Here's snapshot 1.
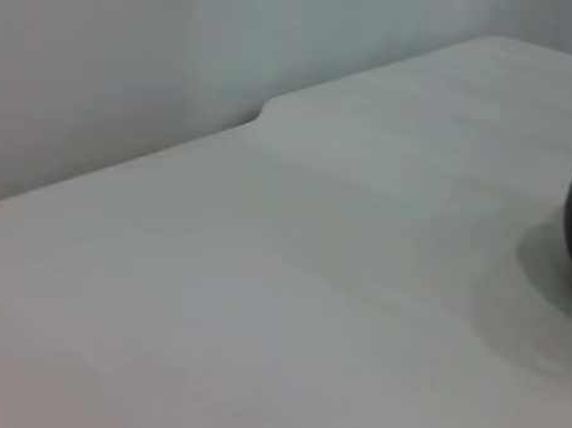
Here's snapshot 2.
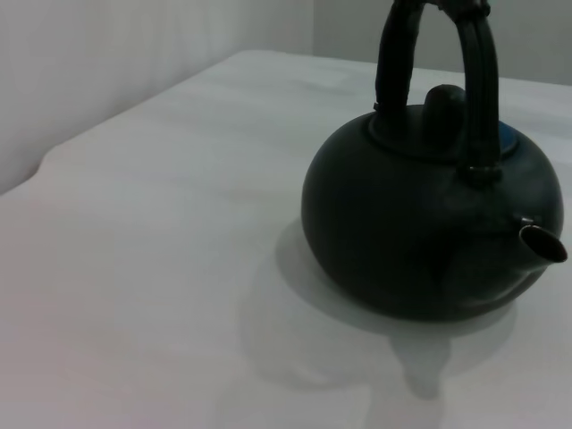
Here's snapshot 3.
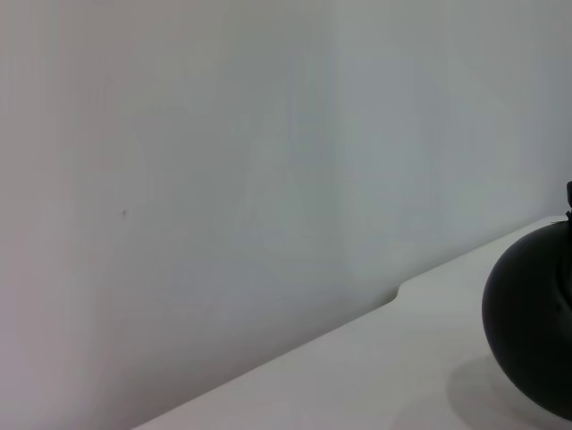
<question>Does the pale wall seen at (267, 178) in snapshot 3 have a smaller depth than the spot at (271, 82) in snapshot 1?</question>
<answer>yes</answer>
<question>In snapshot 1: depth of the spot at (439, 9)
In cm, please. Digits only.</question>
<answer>74.7</answer>
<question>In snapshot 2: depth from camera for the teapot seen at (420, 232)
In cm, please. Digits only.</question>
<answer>23.7</answer>
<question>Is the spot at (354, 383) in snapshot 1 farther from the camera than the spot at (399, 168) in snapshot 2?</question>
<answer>yes</answer>
